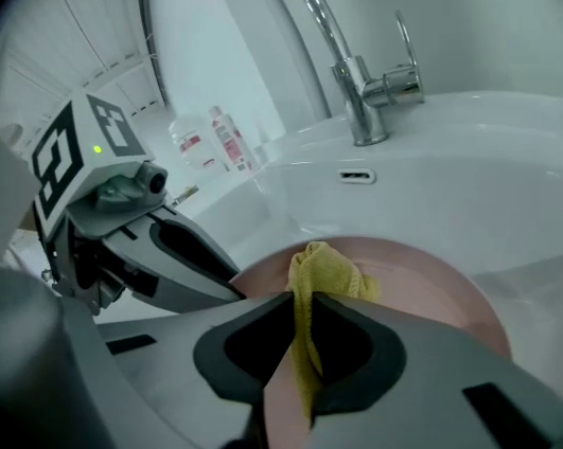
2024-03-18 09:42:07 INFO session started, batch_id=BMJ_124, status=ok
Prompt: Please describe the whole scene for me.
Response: A gripper is holding a yellow cloth over a pink plate in a white sink. A tap stands at the back of the sink, with bottles to the left. Another gripper with a black-and-white marker on it reaches in from the left.

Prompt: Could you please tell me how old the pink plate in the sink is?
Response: Its age can't be told from the photo.

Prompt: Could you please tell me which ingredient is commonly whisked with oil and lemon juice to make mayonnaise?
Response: Egg yolk

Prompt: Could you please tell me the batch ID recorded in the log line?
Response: BMJ_124

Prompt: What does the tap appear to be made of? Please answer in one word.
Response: Metal

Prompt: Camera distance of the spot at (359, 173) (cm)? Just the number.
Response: 17

